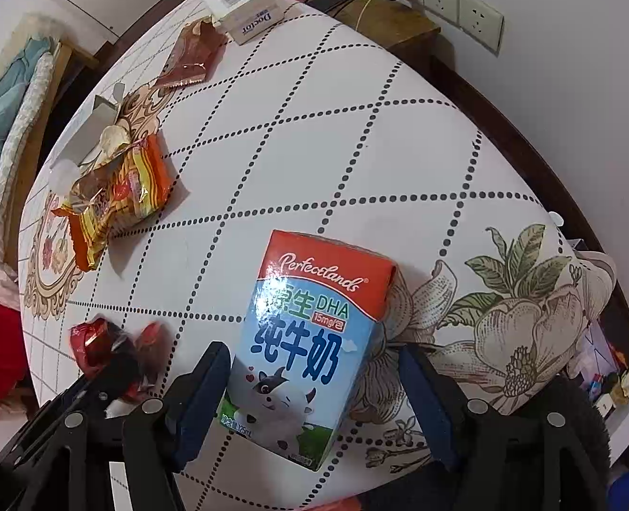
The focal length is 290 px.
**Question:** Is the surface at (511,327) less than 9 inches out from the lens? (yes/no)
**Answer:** yes

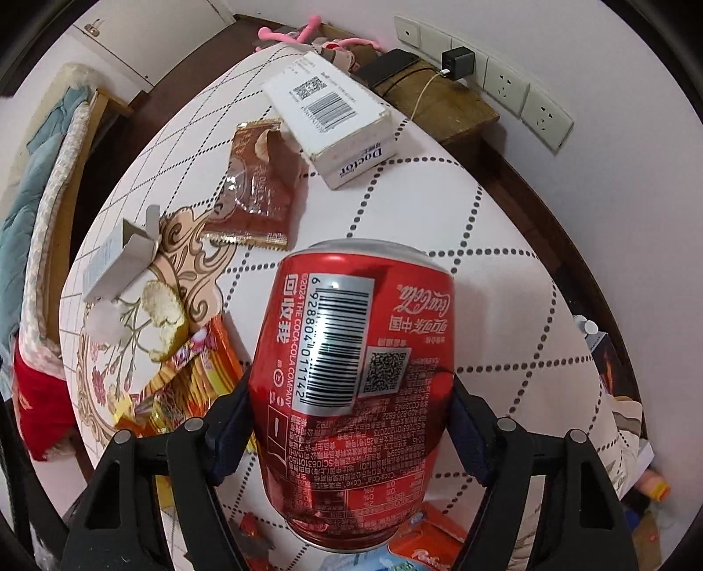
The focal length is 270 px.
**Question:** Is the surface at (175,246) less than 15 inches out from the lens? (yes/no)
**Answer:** yes

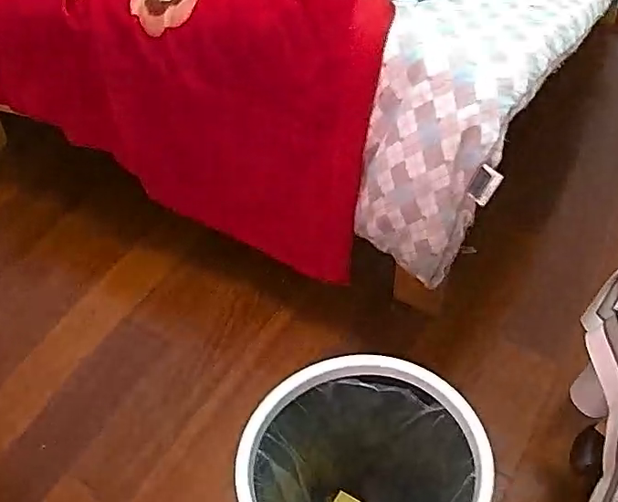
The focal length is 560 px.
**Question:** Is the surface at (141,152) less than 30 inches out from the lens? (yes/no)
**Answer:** no

